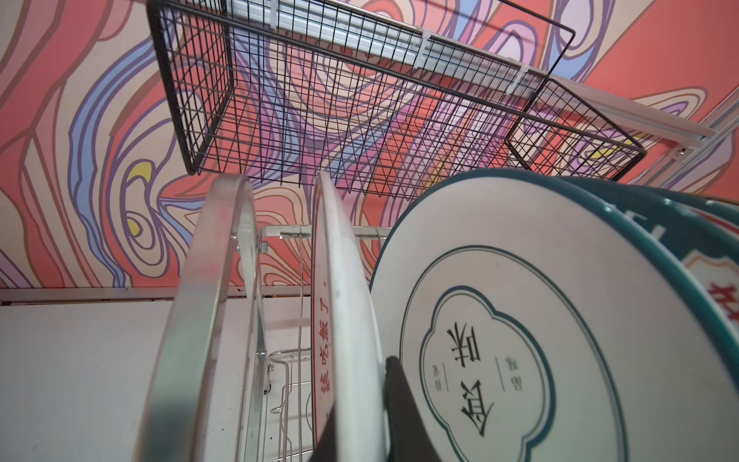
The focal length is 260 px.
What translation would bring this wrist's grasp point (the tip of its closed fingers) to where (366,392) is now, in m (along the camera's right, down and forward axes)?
(0.000, -0.012, -0.030)

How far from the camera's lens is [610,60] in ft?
1.228

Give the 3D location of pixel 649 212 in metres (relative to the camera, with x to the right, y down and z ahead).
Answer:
(0.122, -0.006, 0.114)

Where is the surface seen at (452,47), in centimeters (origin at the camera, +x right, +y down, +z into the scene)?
(8.7, -18.2, 28.1)

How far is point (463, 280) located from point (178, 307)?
0.454ft

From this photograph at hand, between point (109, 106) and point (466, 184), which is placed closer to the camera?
point (466, 184)

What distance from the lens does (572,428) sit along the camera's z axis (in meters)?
0.100

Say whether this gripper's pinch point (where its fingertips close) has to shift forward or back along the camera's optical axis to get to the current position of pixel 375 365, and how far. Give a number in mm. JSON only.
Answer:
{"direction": "back", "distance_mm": 25}

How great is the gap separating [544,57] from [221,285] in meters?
0.461

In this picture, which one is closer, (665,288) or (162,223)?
(665,288)

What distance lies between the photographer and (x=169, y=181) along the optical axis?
14.55 inches

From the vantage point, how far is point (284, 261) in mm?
521

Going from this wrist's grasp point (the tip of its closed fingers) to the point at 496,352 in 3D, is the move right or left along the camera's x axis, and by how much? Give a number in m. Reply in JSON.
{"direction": "right", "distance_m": 0.064}

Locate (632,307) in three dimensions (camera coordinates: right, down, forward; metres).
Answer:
(0.082, 0.024, 0.081)

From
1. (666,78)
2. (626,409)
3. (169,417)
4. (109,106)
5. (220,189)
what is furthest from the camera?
(666,78)

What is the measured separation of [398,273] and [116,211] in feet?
1.453

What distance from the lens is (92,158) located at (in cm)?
33.1

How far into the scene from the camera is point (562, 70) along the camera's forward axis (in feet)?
1.220

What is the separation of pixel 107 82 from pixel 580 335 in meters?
0.456

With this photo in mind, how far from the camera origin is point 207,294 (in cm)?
8.1

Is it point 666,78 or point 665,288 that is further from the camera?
point 666,78

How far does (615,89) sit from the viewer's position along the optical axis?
0.404 metres

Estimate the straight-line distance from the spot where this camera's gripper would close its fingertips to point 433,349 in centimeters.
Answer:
9.1

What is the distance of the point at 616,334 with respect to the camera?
0.290ft

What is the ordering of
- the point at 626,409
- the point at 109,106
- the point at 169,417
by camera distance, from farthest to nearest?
the point at 109,106 → the point at 626,409 → the point at 169,417

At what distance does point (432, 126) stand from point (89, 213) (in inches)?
20.48

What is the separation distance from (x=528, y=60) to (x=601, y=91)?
0.122 metres
